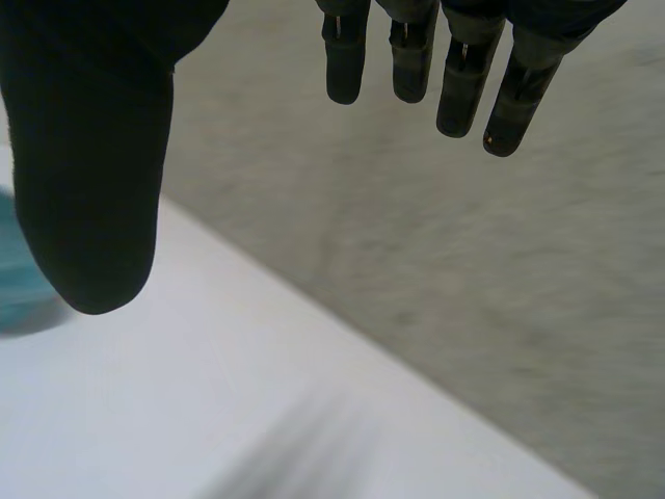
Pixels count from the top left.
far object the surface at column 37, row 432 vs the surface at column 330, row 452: the surface at column 330, row 452
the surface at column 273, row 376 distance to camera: 58.0 centimeters
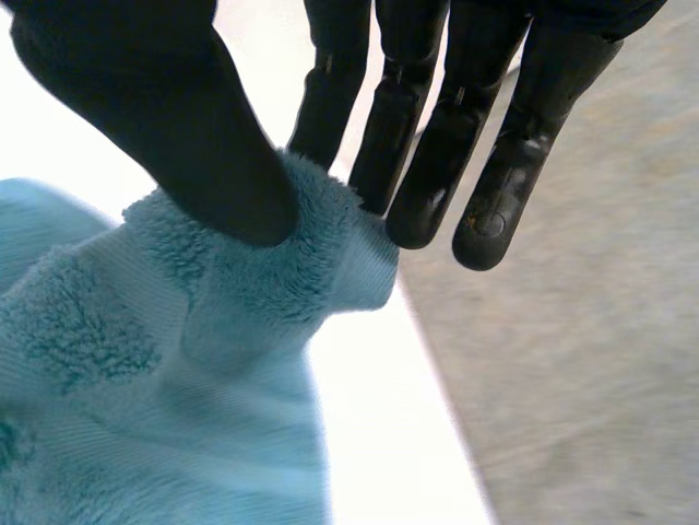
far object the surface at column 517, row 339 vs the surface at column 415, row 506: the surface at column 517, row 339
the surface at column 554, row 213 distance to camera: 64.1 centimeters
